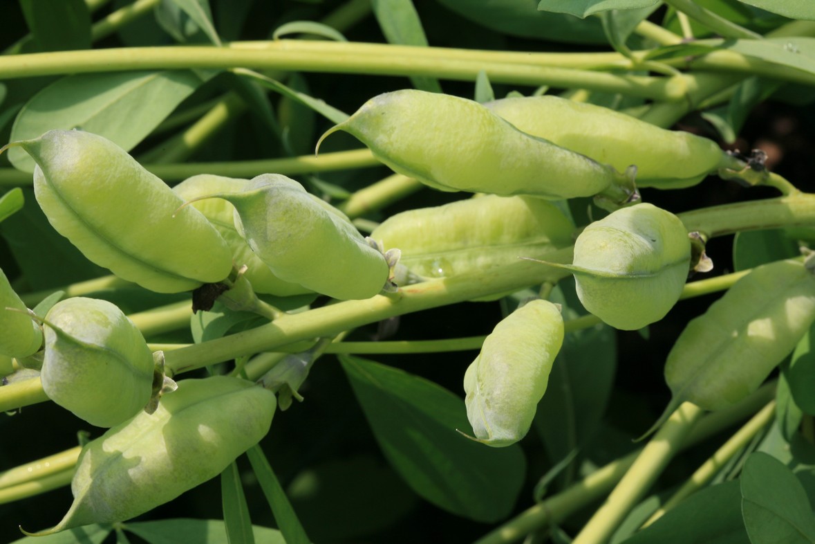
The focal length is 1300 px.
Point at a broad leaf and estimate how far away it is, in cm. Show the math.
Pixel: (103, 108)
Opposite edges: (12, 129), (200, 83)
Span in the image = √((200 - 12)² + (129 - 83)²) = 194 px
Physical span ≈ 3.4 cm
Depth = focal length × physical span / span in the image = 1300 × 3.4 / 194 = 22.8 cm
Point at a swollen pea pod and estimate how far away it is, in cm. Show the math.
Pixel: (476, 151)
Opposite edges: (334, 127), (637, 195)
Span in the image = √((637 - 334)² + (195 - 127)²) = 311 px
Physical span ≈ 4.3 cm
Depth = focal length × physical span / span in the image = 1300 × 4.3 / 311 = 18.0 cm
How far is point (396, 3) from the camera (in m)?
0.232
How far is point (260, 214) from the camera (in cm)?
16.9
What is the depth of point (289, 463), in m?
0.289
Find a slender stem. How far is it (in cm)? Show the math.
Pixel: (717, 459)
Opposite edges: (642, 526), (774, 407)
Span in the image = √((774 - 642)² + (526 - 407)²) = 178 px
Physical span ≈ 3.2 cm
Depth = focal length × physical span / span in the image = 1300 × 3.2 / 178 = 23.4 cm
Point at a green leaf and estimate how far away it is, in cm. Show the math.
Pixel: (576, 383)
Opposite edges: (566, 479), (573, 282)
Span in the image = √((573 - 566)² + (479 - 282)²) = 197 px
Physical span ≈ 4.0 cm
Depth = focal length × physical span / span in the image = 1300 × 4.0 / 197 = 26.4 cm
